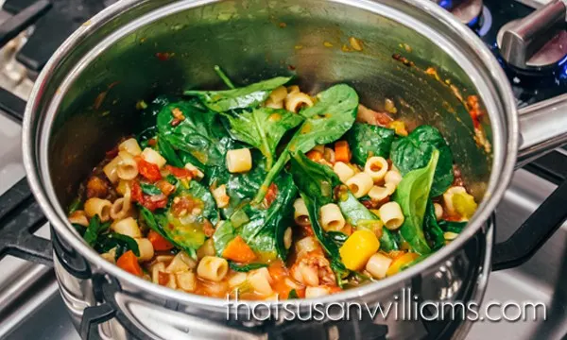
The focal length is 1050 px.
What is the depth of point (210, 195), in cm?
48.7
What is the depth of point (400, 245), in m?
0.474
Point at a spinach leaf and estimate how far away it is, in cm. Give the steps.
Pixel: (317, 198)
Opposite edges: (303, 154), (341, 281)
Size in pixels = √((341 - 303)² + (281 - 154)²) = 133 px
Actual size ≈ 6.1 cm
Depth = focal length × actual size / size in pixels = 1050 × 6.1 / 133 = 48.2 cm
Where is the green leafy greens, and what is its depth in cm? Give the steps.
Pixel: (317, 127)
Opposite edges: (253, 201), (353, 89)
Size in pixels = √((353 - 253)² + (201 - 89)²) = 150 px
Actual size ≈ 7.3 cm
Depth = focal length × actual size / size in pixels = 1050 × 7.3 / 150 = 51.1 cm
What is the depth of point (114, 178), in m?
0.498
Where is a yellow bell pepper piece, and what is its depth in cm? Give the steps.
Pixel: (359, 248)
Opposite edges: (345, 265), (373, 232)
Size in pixels = √((373 - 345)² + (265 - 232)²) = 43 px
Actual size ≈ 1.9 cm
Depth = focal length × actual size / size in pixels = 1050 × 1.9 / 43 = 46.4 cm
